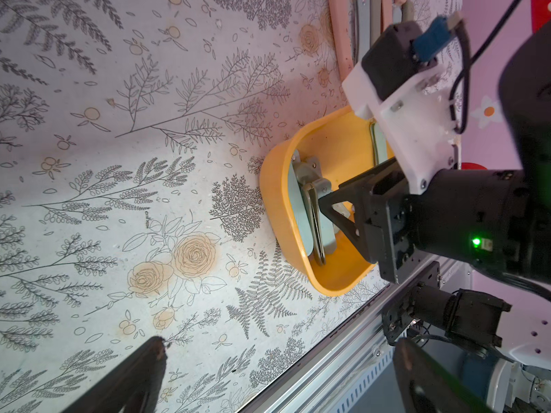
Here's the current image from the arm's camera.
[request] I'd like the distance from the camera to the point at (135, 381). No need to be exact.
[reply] The photo places the point at (135, 381) at a depth of 7 cm.
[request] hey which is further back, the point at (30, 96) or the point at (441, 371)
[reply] Comparing the point at (30, 96) with the point at (441, 371), the object at greater depth is the point at (30, 96).
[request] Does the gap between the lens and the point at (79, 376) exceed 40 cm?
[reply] nope
